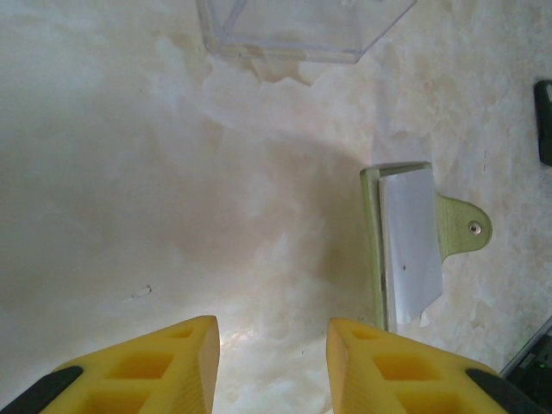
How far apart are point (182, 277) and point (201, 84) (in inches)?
3.23

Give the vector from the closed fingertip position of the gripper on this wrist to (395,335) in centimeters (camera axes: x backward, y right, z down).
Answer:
(1.6, 2.8, -0.5)

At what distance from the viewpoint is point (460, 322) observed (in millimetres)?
296

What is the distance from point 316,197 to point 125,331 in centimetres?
11.4

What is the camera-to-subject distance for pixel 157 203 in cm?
13.3

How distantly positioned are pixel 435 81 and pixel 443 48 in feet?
0.116

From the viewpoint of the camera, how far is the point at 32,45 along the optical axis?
0.355 ft

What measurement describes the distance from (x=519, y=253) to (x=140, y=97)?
449 mm

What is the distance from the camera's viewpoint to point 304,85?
0.603 ft

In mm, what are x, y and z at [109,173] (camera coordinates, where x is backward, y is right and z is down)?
(-122, -58, -13)

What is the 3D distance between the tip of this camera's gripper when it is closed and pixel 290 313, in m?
0.083

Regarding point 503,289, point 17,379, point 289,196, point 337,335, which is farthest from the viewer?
point 503,289

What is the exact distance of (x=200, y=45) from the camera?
0.145 meters

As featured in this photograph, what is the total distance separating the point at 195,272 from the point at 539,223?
50.1cm

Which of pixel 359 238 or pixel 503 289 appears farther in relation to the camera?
pixel 503 289

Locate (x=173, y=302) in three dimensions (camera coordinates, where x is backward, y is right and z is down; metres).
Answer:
(-0.136, -0.039, 0.037)

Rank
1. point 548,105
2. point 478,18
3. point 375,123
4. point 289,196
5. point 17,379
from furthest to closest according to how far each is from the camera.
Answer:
1. point 548,105
2. point 478,18
3. point 375,123
4. point 289,196
5. point 17,379

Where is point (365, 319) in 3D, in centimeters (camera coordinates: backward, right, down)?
(-21.3, 6.0, 6.9)

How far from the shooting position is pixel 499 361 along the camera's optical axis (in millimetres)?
353

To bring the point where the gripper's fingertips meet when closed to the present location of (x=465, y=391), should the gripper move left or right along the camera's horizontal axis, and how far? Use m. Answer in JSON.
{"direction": "right", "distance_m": 0.032}

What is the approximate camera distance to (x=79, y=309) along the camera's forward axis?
115 millimetres

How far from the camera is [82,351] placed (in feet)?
0.379

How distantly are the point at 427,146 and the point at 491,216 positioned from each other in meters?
0.143

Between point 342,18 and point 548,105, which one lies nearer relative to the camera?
point 342,18

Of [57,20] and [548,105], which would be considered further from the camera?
[548,105]

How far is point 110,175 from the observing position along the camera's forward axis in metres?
0.122

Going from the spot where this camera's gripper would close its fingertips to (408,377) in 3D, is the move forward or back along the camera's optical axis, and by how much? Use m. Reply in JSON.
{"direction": "back", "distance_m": 0.023}
